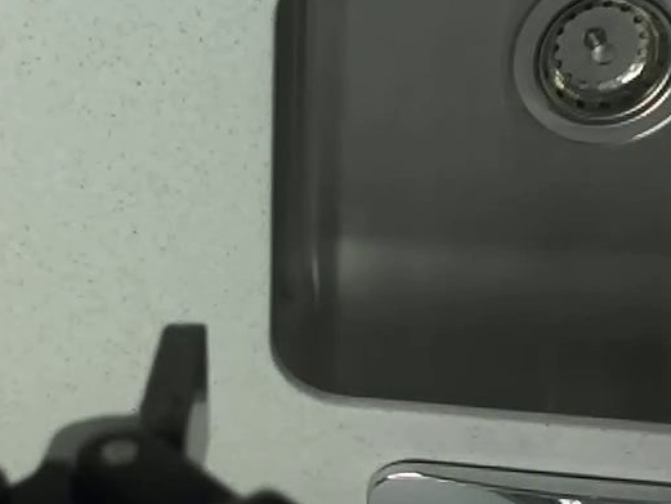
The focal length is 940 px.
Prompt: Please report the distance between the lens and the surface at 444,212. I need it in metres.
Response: Depth: 0.650 metres.

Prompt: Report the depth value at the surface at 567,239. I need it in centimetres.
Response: Approximately 65.5 centimetres.

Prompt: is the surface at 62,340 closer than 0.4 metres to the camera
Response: No.

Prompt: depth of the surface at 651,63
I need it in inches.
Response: The surface at 651,63 sits about 23.6 inches away.

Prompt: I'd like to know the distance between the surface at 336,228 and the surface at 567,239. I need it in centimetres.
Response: I'd say 15.7 centimetres.

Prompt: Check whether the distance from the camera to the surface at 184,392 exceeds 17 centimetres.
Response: No.

